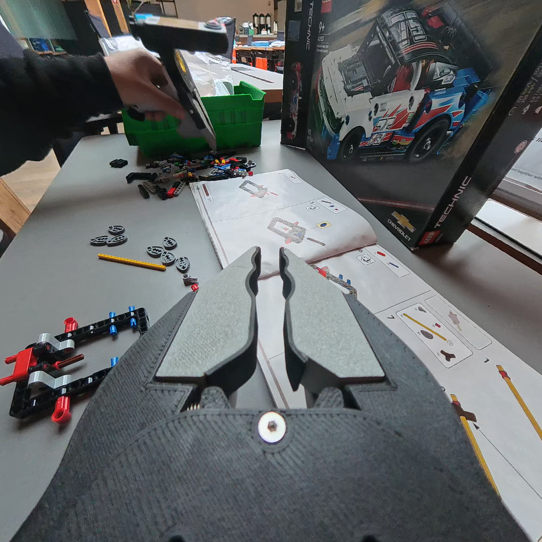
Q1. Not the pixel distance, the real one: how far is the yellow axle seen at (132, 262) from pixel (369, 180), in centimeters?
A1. Roughly 34.0 centimeters in a straight line.

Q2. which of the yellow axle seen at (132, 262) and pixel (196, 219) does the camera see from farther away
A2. Pixel (196, 219) is more distant.

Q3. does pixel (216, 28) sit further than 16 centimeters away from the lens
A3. yes

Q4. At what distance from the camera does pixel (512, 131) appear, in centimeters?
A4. Around 19.4 centimeters.

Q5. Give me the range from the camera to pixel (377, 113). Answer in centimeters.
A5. Around 30.5 centimeters.

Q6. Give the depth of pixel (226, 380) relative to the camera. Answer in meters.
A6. It's 0.068 meters away.

